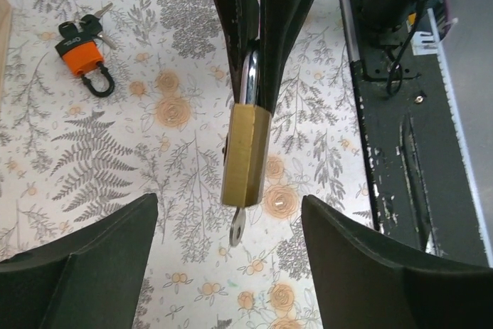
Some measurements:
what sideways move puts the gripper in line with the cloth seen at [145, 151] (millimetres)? Around 105 mm to the left.
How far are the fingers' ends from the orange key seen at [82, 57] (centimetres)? approx 32.6 cm
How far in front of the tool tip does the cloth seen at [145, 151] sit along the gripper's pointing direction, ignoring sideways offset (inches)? About 6.5 in, forward only.
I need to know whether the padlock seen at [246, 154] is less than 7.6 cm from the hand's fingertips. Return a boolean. true
